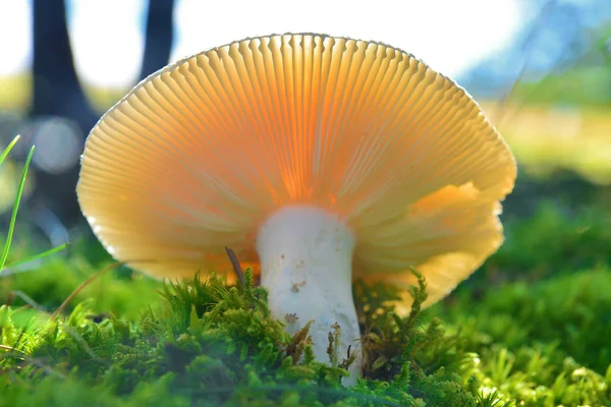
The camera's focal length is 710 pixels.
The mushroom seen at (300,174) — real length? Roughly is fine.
86 mm.
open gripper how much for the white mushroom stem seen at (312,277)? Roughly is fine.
17 mm.
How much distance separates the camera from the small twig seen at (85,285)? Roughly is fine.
143 mm.
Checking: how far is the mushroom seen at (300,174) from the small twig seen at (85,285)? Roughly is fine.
49 mm.
